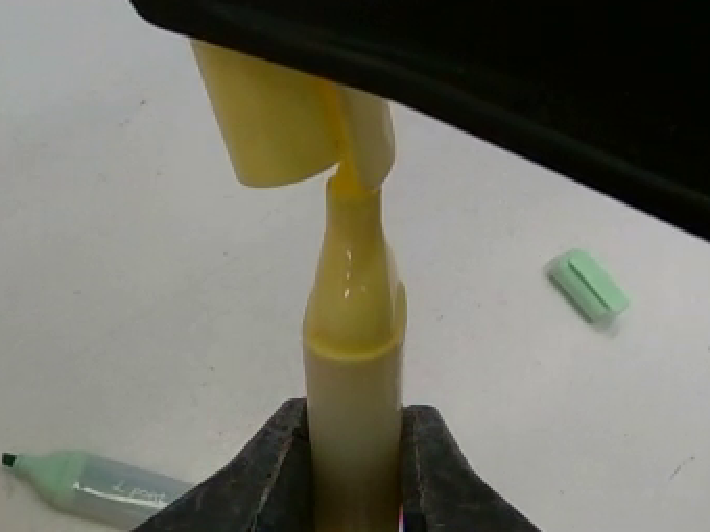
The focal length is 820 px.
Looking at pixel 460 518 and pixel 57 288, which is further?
pixel 57 288

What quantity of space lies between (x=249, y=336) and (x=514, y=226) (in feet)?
0.565

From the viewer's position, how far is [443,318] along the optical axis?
426mm

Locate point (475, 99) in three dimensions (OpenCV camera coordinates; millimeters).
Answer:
(11, -15, 75)

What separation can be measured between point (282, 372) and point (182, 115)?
153mm

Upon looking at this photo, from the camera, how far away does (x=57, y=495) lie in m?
0.323

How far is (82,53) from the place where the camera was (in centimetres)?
44.7

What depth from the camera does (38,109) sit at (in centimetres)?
42.1

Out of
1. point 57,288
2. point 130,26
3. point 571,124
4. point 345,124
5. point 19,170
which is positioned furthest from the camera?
point 130,26

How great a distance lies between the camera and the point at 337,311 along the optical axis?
106mm

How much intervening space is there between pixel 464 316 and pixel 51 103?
236 millimetres

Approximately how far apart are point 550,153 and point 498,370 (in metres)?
0.357

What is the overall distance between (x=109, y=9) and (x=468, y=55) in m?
0.436

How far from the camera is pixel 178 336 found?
380 millimetres

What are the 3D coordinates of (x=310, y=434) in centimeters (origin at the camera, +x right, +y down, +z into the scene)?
(-0.7, 2.6, 12.3)

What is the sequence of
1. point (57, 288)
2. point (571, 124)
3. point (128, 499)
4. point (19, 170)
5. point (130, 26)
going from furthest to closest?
point (130, 26) → point (19, 170) → point (57, 288) → point (128, 499) → point (571, 124)

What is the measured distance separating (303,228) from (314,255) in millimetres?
17

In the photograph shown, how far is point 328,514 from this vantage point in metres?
0.128

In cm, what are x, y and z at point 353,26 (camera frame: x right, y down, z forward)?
(0.0, -2.2, 7.8)

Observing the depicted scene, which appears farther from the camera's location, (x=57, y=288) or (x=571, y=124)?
(x=57, y=288)

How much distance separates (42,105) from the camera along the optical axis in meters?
0.423

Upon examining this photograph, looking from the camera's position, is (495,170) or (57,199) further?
(495,170)

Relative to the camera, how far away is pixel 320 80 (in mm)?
92
